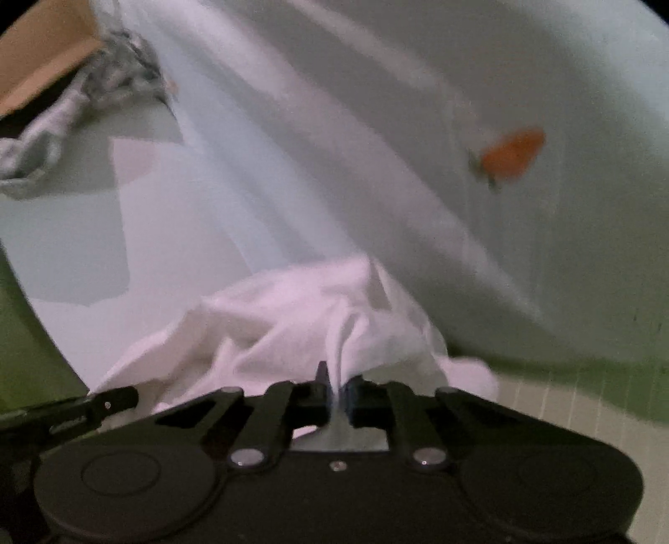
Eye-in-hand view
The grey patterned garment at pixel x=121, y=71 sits 0.34 m from the camera.
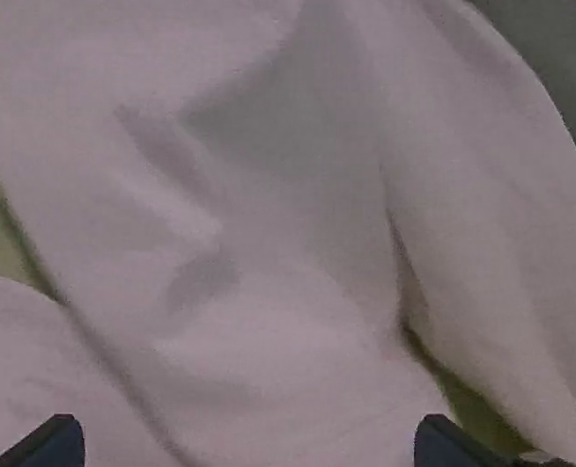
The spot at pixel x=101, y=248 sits 0.19 m from the camera.
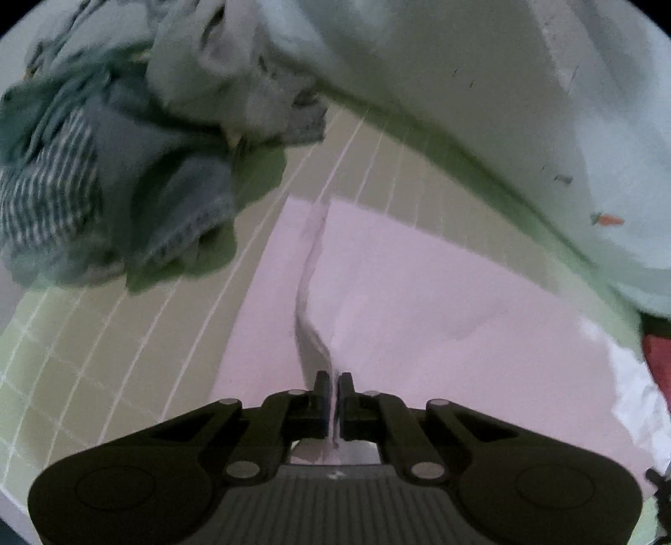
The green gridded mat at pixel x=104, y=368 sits 0.18 m from the camera.
